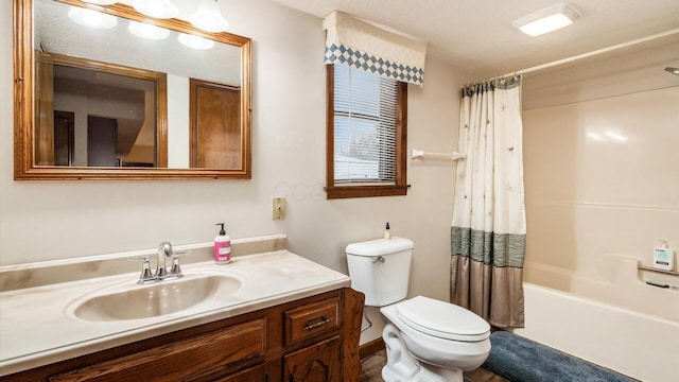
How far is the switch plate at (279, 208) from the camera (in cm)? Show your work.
Endpoints: (278, 197), (278, 220)
Physical size ≈ 12.2 cm
Apparent size = 220 - 197 = 23 px
Focal length ≈ 310 px
Distance = focal length * physical size / apparent size = 310 * 12.2 / 23 = 164.4 cm
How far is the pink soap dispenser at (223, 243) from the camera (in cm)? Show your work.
Endpoints: (222, 222), (222, 264)
Physical size ≈ 18.4 cm
Apparent size = 264 - 222 = 42 px
Distance = focal length * physical size / apparent size = 310 * 18.4 / 42 = 135.8 cm
